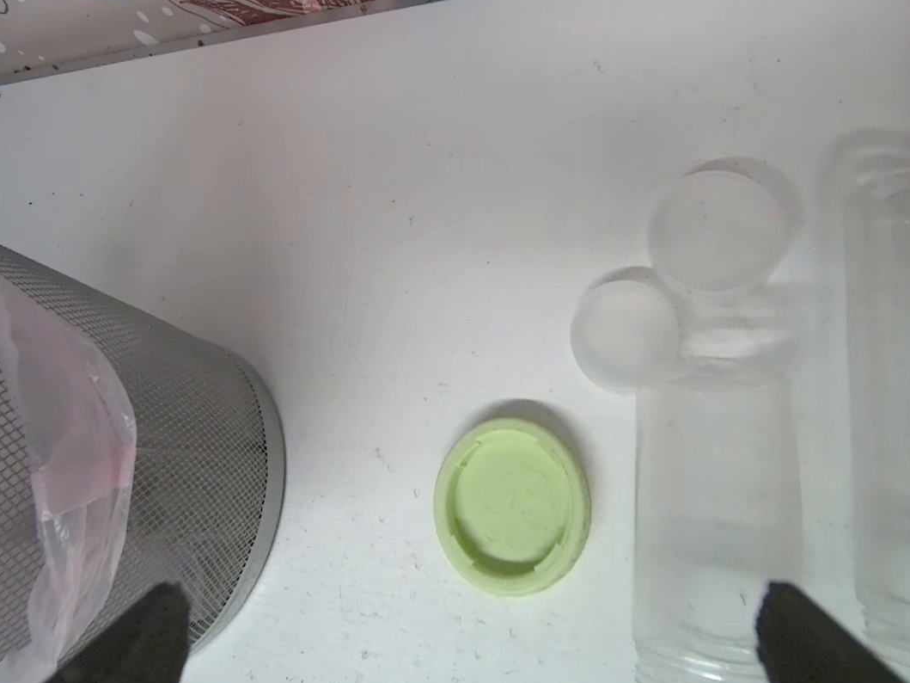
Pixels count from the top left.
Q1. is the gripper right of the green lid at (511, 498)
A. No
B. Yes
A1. A

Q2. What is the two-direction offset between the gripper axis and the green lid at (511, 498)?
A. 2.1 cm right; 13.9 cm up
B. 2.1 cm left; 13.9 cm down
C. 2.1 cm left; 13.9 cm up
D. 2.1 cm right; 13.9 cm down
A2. D

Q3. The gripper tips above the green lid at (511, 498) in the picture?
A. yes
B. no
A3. B

